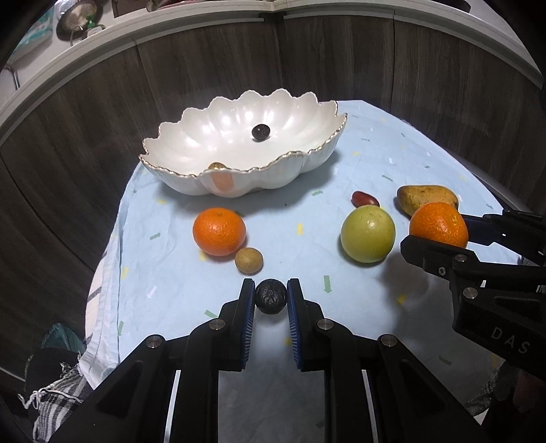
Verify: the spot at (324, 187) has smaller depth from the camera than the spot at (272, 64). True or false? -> true
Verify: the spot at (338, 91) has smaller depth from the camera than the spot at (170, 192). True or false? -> false
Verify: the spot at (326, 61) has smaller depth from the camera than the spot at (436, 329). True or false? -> false
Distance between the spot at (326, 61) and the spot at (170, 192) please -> ~55.8 cm
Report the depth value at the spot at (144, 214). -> ~24.2 cm
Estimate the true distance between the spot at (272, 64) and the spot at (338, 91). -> ~24.2 cm
